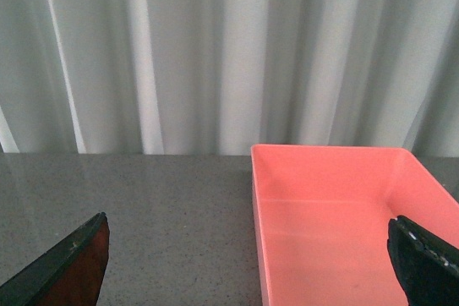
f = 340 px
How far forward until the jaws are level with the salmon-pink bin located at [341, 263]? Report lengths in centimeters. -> approx. 23.8cm
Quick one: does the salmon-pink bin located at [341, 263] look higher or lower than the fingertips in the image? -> lower
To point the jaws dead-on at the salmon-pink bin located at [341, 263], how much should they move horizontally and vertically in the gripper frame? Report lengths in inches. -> 6.4in to the right / 11.4in down
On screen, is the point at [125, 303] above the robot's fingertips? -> no
